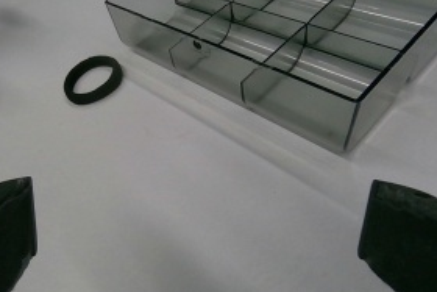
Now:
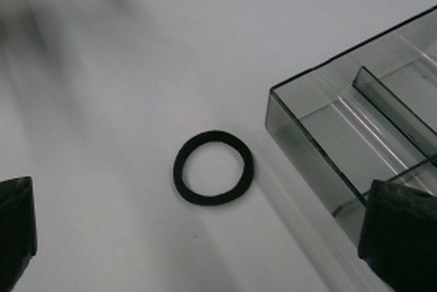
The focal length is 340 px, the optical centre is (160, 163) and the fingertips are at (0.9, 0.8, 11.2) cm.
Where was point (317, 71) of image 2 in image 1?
out of view
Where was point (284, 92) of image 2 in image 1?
[118, 0]
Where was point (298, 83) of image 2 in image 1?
out of view
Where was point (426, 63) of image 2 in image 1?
out of view
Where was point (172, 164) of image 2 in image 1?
[62, 90]
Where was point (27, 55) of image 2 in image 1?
out of view
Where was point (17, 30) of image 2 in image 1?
out of view
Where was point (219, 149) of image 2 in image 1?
[95, 71]
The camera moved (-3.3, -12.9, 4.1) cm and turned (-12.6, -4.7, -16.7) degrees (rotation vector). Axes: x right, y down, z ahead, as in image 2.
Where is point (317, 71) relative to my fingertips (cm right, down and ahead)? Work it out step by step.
Match in image 1: out of view, so can't triangulate
Depth ≈ 16.9 cm
Right of the camera = (x − centre x) × depth ÷ focal length = (317 − 160) × 16.9 ÷ 340 = 7.8 cm
Down from the camera = (y − centre y) × depth ÷ focal length = (71 − 163) × 16.9 ÷ 340 = -4.6 cm
From the fingertips = (right, down, depth) − fingertips = (7.8, -4.6, 16.9) − (0.9, 0.8, 11.2) = (6.9, -5.4, 5.7) cm
Between the fingers? no
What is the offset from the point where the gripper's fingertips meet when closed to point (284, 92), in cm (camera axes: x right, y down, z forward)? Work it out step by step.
Match in image 1: (118, 0)
Lens distortion: small
With the camera's turn undone = (118, 0) rotated by (12.6, 4.7, 16.7) degrees = (209, -105)
Disparity in y = -105 − 92 = -197 px
Pixels from centre = -105 − 163 = -268 px
Depth = (focal length × move down − pixels from centre × move ahead) ÷ disparity = (340 × (-12.9) − (-268) × 4.1) ÷ (-197) = (-4386 − (-1098.8)) ÷ (-197) = -3287.2 ÷ (-197) = 16.7 cm
Right of the camera = (x − centre x) × depth ÷ focal length = (284 − 160) × 16.7 ÷ 340 = 6.1 cm
Down from the camera = (y − centre y) × depth ÷ focal length = (92 − 163) × 16.7 ÷ 340 = -3.5 cm
From the fingertips = (right, down, depth) − fingertips = (6.1, -3.5, 16.7) − (0.9, 0.8, 11.2) = (5.2, -4.3, 5.5) cm
Between the fingers? no
